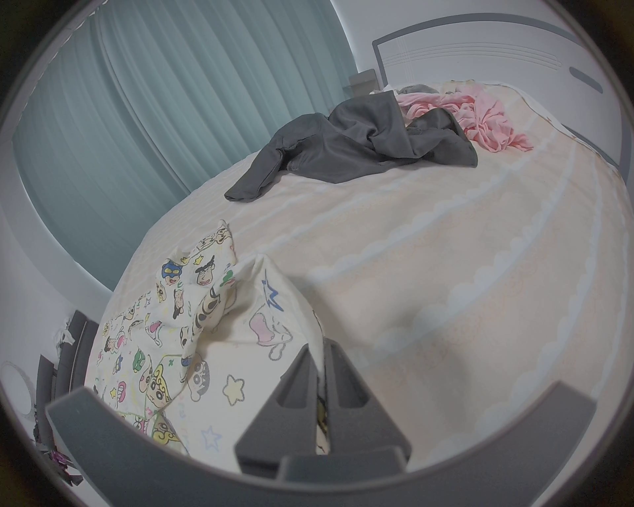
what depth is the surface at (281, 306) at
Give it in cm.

11.5cm

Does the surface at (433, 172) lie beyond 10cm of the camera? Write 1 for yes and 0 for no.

1

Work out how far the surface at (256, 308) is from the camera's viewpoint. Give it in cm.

13.2cm

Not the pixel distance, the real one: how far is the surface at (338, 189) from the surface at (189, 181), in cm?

139.9cm

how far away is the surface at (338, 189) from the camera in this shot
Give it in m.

0.242m

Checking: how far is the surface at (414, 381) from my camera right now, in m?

0.078m

